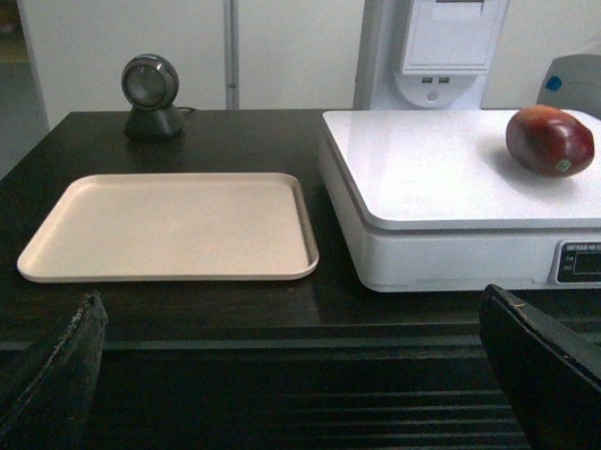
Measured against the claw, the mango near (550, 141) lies right.
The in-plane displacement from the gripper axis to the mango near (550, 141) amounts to 261mm to the right and 82mm down.
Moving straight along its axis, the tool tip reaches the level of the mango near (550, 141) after 300mm.
